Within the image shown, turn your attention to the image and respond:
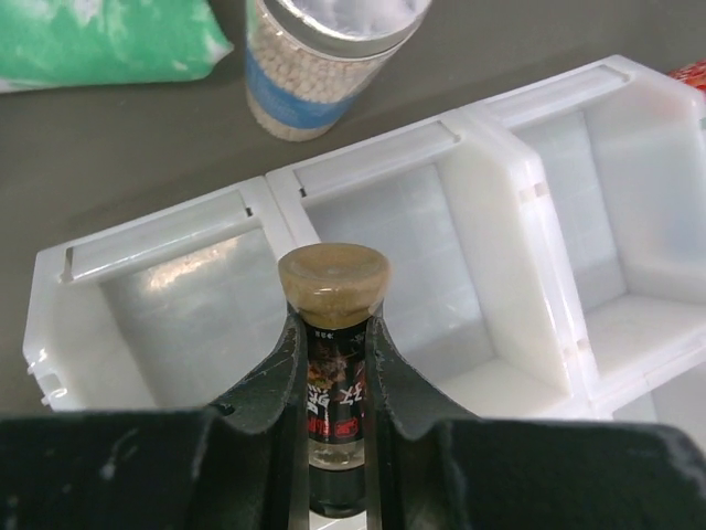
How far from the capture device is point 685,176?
0.26 meters

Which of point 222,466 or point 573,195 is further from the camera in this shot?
point 573,195

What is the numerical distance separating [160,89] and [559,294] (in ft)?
0.83

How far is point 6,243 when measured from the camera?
237 mm

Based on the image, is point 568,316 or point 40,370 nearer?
point 40,370

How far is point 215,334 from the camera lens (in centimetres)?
26.6

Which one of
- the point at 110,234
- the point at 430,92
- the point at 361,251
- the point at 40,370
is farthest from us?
the point at 430,92

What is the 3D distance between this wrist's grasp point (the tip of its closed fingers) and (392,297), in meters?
0.14

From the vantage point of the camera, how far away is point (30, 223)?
0.24m

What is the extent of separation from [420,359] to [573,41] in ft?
0.83

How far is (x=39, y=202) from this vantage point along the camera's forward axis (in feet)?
0.78

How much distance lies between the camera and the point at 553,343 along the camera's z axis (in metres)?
0.24

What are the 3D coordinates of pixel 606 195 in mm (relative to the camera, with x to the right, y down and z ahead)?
(189, -54, 320)

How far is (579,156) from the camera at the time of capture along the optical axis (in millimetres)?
315

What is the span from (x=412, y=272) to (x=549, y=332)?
0.09m

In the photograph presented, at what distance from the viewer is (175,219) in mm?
224

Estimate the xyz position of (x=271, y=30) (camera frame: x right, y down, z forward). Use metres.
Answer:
(-0.026, -0.075, 0.136)

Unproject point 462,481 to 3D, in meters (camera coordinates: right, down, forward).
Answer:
(0.008, 0.016, 0.032)

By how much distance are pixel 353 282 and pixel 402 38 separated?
78 mm

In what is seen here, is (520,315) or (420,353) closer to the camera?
(520,315)

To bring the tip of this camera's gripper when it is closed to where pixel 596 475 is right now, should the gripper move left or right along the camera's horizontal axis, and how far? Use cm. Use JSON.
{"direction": "right", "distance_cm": 2.1}

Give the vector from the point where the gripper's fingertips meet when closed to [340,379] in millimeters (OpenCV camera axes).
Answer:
(0, 14, -15)

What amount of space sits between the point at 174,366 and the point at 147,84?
166 mm

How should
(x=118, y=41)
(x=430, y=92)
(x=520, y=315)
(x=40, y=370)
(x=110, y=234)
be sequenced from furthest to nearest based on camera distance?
(x=430, y=92)
(x=520, y=315)
(x=110, y=234)
(x=118, y=41)
(x=40, y=370)

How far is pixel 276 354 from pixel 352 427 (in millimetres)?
46

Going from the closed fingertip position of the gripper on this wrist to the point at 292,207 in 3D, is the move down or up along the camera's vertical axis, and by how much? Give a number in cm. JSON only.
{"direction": "up", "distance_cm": 5.1}

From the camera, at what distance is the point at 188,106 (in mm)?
252
